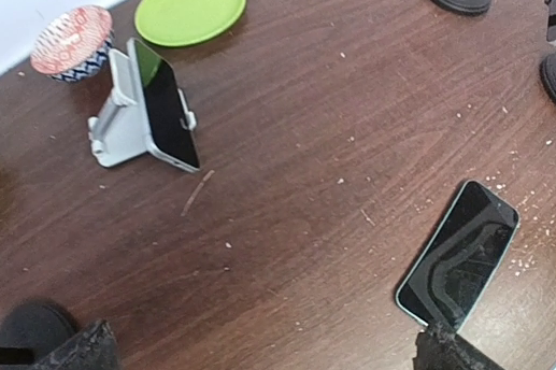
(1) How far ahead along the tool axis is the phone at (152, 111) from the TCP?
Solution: 0.233 meters
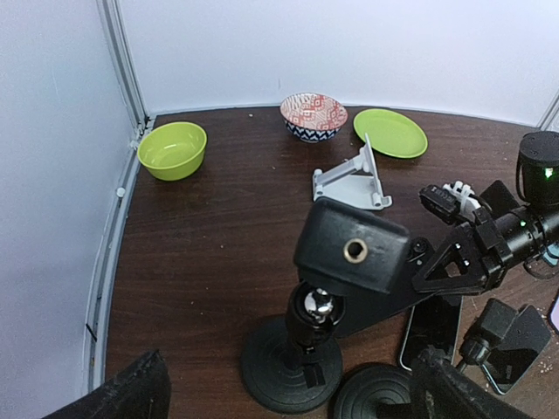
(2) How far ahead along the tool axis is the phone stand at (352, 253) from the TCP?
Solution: 0.016 meters
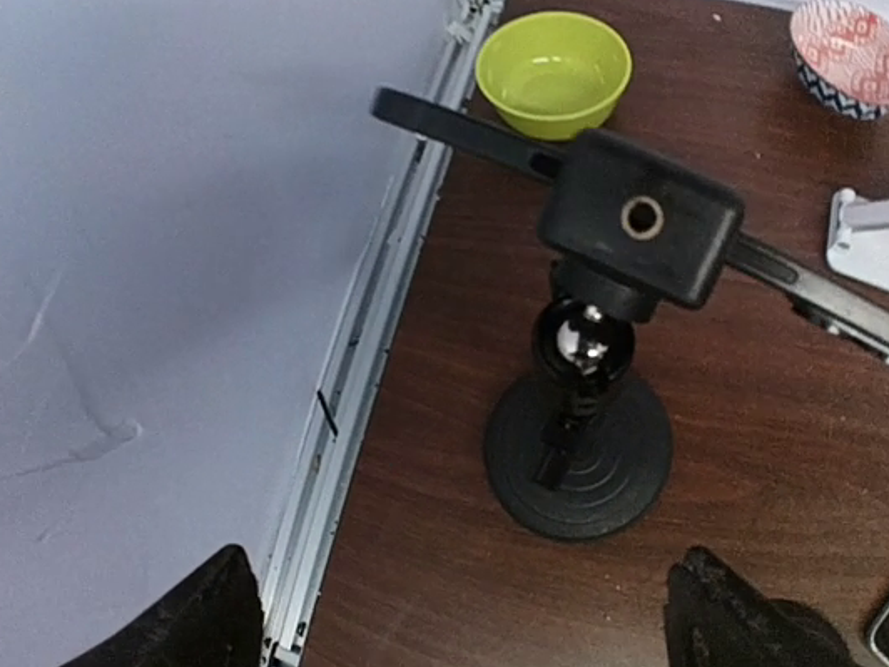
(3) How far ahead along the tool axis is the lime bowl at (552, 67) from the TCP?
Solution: 0.401 meters
